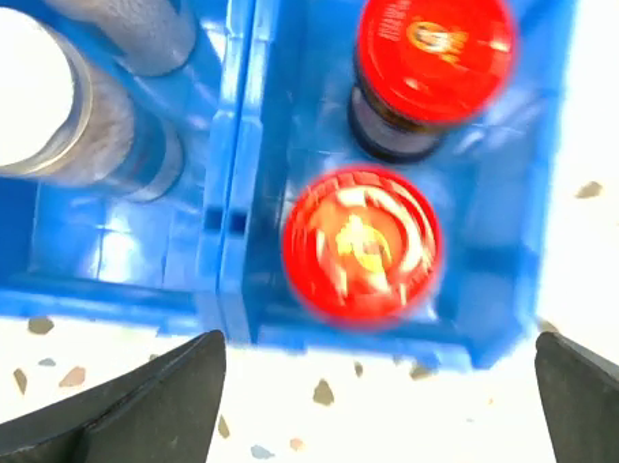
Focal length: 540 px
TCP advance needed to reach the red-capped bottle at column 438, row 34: 13.7 cm
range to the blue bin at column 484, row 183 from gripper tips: 21.7 cm
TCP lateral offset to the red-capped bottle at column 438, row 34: right 2.3 cm
